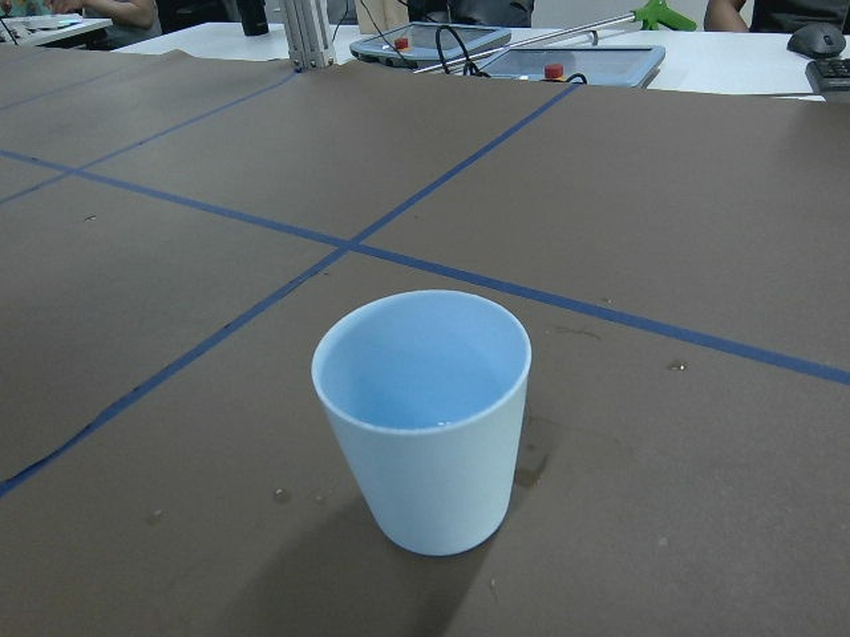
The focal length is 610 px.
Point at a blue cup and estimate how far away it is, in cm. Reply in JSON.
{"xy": [420, 374], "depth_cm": 25.2}
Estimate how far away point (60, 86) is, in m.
1.00
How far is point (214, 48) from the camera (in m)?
1.65
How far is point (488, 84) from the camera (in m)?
0.73
